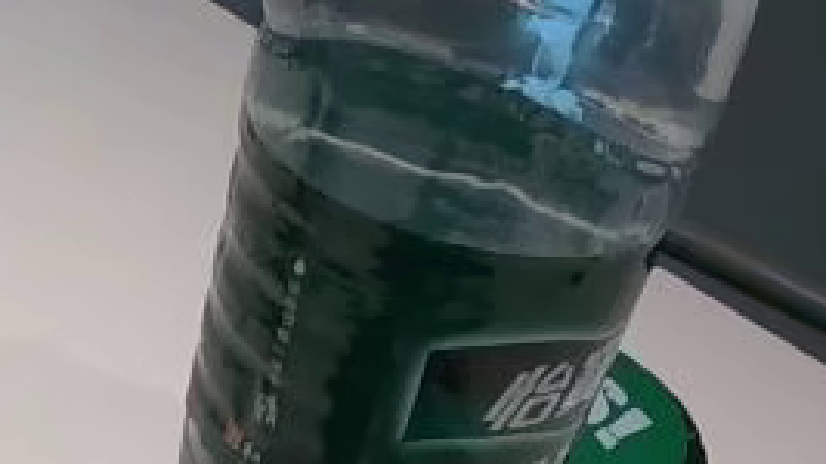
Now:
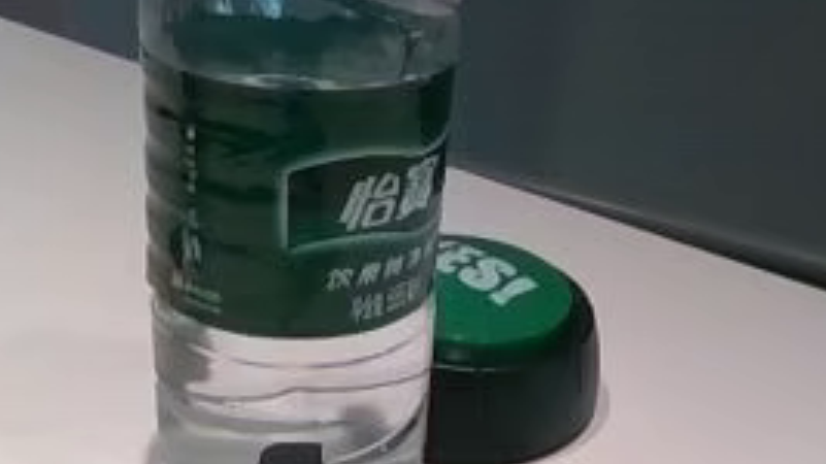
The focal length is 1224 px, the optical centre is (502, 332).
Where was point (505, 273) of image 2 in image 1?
[616, 401]
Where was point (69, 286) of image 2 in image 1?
[65, 282]
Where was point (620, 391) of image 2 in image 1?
out of view
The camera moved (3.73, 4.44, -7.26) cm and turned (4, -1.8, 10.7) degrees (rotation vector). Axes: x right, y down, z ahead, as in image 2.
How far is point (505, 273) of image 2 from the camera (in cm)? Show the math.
In image 1: (616, 401)
Lens distortion: small
Without the rotation = (616, 401) rotated by (-4, 1.8, -10.7) degrees = (674, 461)
Parallax in y = 461 - 273 = 188 px
Pixels from centre = 461 - 332 = 129 px
Depth = (focal length * move down - pixels from centre * move ahead) / parallax = (1224 * 4.44 - 129 * (-7.26)) / 188 = (5434.56 - (-936.54)) / 188 = 6371.1 / 188 = 33.9 cm
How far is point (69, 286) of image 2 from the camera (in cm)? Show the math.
In image 1: (65, 282)
Lens distortion: small
Without the rotation = (65, 282) rotated by (-4, 1.8, -10.7) degrees = (113, 445)
Parallax in y = 445 - 286 = 159 px
Pixels from centre = 445 - 332 = 113 px
Depth = (focal length * move down - pixels from centre * move ahead) / parallax = (1224 * 4.44 - 113 * (-7.26)) / 159 = (5434.56 - (-820.38)) / 159 = 6254.94 / 159 = 39.3 cm
